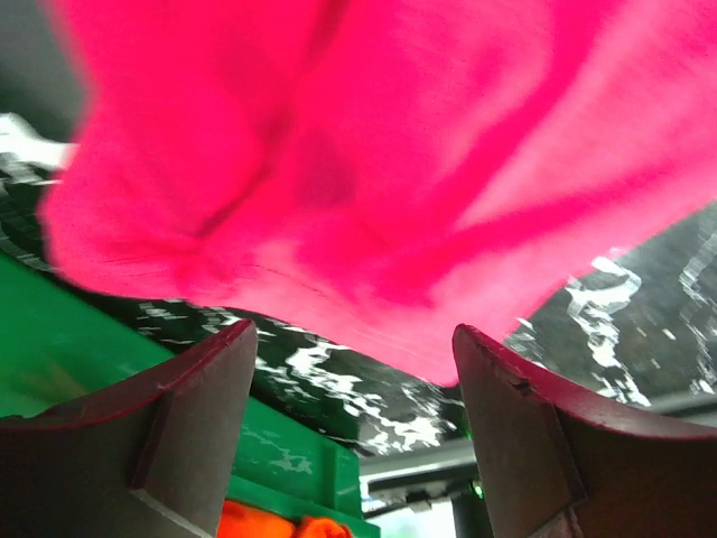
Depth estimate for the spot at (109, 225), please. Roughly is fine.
About 15 centimeters from the camera.

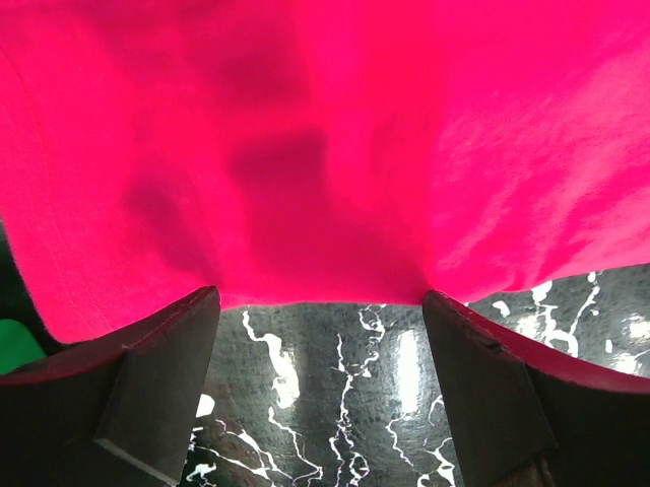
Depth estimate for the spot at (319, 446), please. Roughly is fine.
About 23 centimeters from the camera.

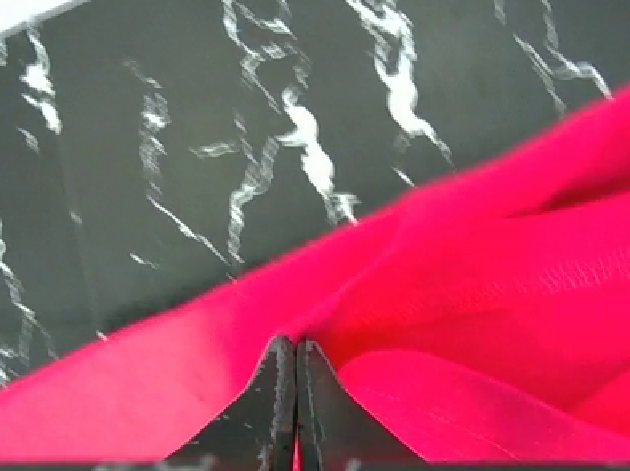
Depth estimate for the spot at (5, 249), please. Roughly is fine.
About 24 centimeters from the camera.

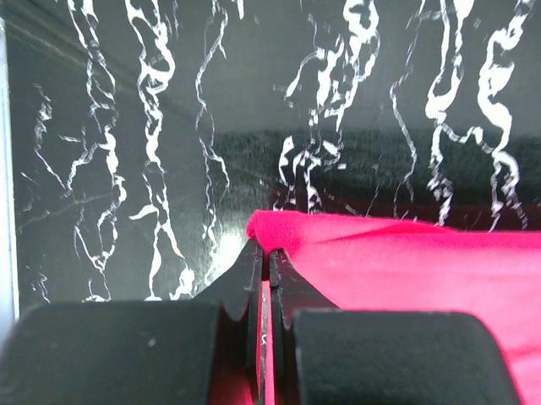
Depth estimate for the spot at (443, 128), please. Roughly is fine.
About 25 centimeters from the camera.

